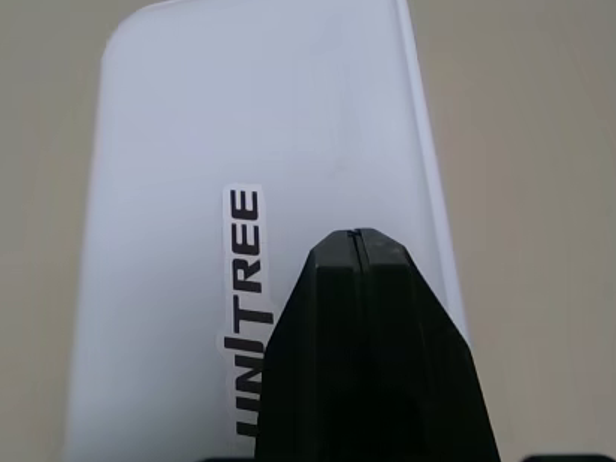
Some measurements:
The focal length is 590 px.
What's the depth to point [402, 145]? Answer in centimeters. Maybe 13.0 centimeters.
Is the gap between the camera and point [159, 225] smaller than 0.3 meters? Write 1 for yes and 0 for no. 1
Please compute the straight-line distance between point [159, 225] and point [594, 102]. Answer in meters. About 0.117 meters.
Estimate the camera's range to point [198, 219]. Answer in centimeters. I'd estimate 13.4 centimeters.
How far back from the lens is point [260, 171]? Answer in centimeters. Its depth is about 13.4 centimeters.
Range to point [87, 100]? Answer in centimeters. Looks like 18.1 centimeters.
